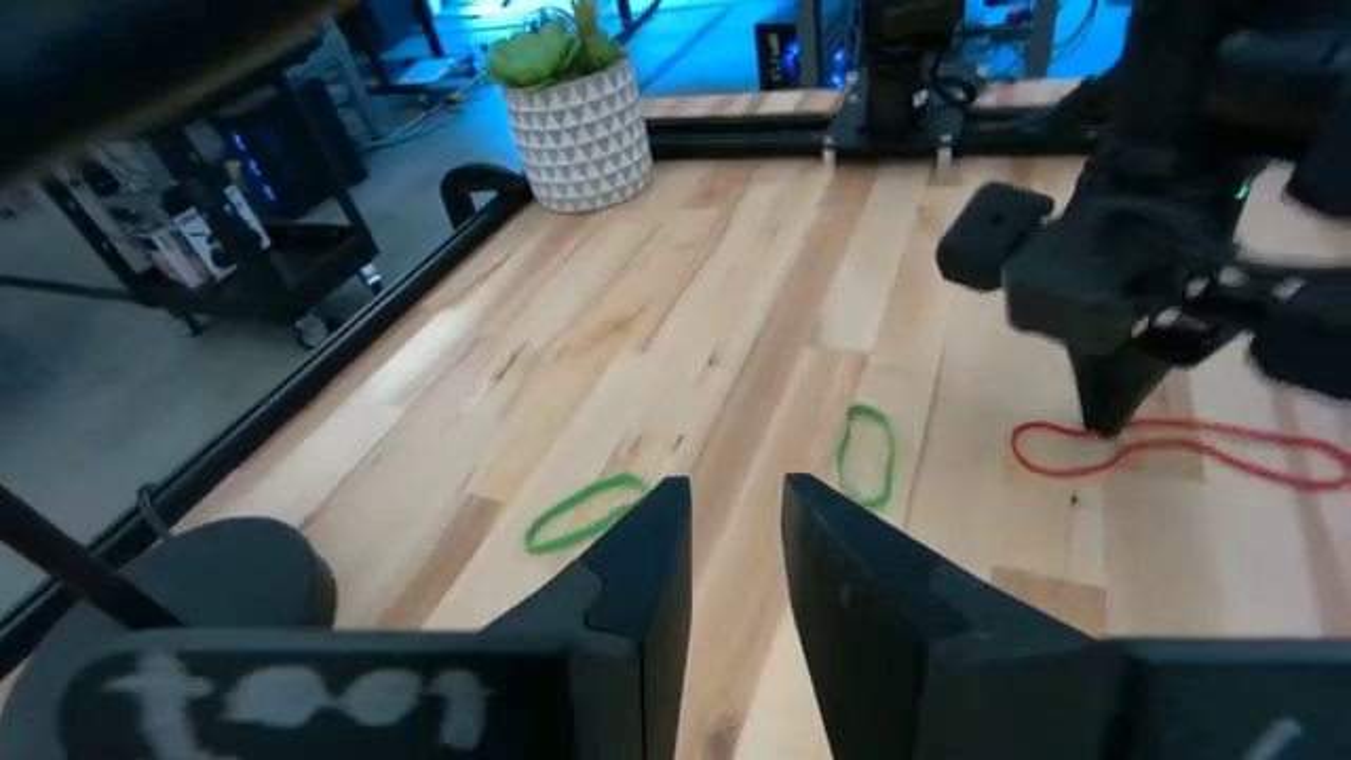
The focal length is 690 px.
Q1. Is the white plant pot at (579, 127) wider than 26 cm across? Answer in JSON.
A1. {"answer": false}

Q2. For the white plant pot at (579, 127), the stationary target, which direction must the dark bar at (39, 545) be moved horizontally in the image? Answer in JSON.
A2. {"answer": "right"}

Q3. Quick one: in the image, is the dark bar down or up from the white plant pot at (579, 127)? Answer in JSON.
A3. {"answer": "down"}

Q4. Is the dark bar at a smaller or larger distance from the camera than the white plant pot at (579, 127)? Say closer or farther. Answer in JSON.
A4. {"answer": "closer"}

